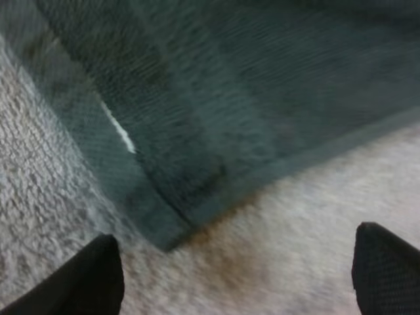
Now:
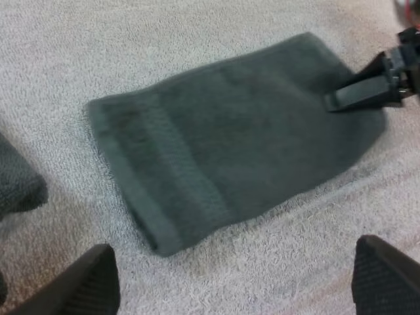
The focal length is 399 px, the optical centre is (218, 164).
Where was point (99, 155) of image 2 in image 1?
out of view
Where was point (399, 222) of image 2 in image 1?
out of view
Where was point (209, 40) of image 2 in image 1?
out of view
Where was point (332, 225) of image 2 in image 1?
out of view
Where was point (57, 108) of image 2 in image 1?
out of view
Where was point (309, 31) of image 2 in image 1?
out of view
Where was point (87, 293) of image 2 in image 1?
on the gripper
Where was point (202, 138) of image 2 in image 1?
out of view
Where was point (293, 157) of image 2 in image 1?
out of view
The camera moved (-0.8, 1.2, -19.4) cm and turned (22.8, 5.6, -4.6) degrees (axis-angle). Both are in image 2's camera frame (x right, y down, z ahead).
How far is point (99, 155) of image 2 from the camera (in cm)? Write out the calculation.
Match in image 1: out of view, so can't triangulate
Depth by eye ≈ 30.3 cm
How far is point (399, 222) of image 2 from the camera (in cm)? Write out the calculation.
Match in image 1: out of view, so can't triangulate
Depth by eye ≈ 41.3 cm
